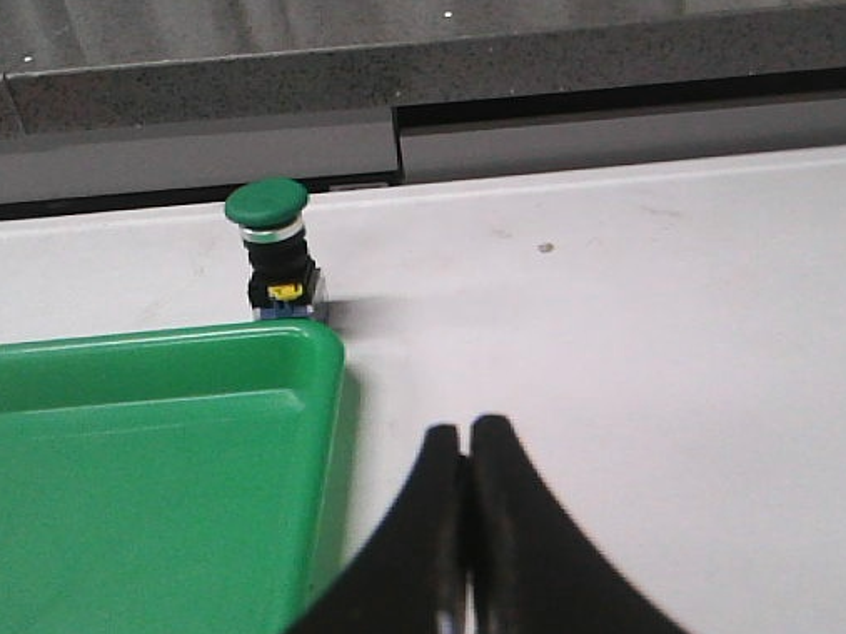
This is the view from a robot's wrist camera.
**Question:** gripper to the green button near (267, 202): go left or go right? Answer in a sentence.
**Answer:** The green button near (267, 202) lies to the gripper's left.

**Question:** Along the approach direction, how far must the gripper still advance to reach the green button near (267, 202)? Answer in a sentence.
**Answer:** Moving straight along its axis, the tool tip reaches the level of the green button near (267, 202) after 0.26 meters.

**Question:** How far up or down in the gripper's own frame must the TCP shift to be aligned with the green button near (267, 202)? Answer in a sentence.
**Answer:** The gripper's vertical error to the green button near (267, 202), expressed in its own frame, is 0.04 meters down.

